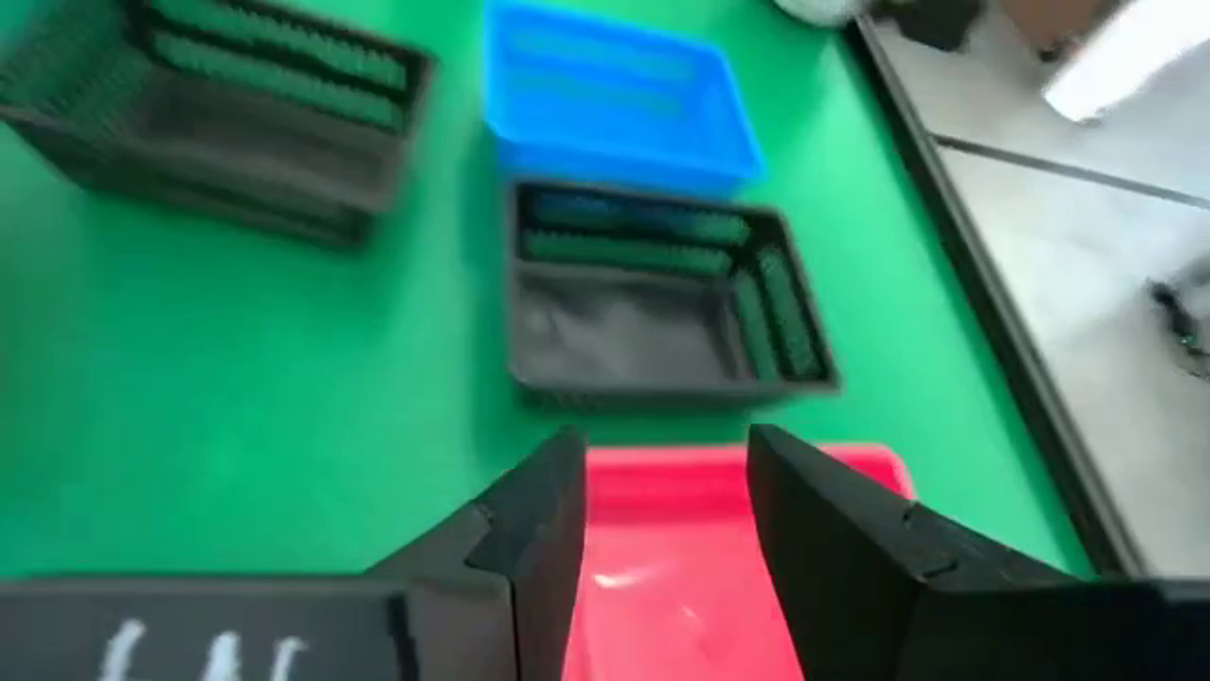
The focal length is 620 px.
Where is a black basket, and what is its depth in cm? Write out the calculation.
Pixel: (662, 309)
Edges: (511, 293), (808, 293)
Size in pixels = 808 − 511 = 297 px
Real size ≈ 14.7 cm
Depth = focal length × real size ÷ size in pixels = 620 × 14.7 ÷ 297 = 30.7 cm
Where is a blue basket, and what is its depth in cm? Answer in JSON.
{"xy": [615, 104], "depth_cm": 39.6}
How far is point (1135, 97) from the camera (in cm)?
303.4
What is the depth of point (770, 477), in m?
0.094
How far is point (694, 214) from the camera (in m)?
0.315
